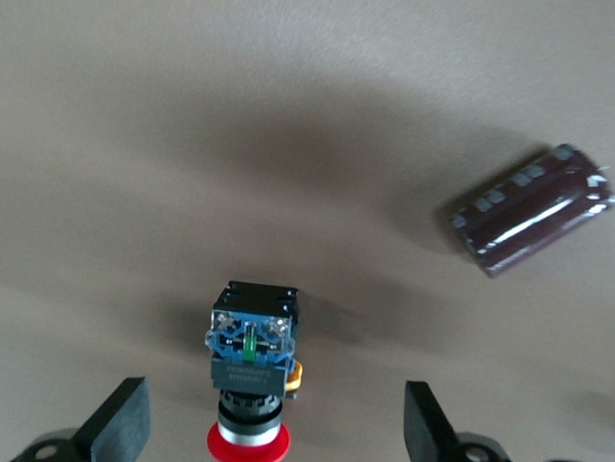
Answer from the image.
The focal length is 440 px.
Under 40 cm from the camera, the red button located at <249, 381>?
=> yes
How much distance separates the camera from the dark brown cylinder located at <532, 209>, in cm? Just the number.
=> 15.7
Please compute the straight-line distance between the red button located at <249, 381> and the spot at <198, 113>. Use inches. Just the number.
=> 4.5
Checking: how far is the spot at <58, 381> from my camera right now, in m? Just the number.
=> 0.224
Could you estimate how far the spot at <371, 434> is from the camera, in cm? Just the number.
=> 22.2
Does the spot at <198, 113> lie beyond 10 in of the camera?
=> no
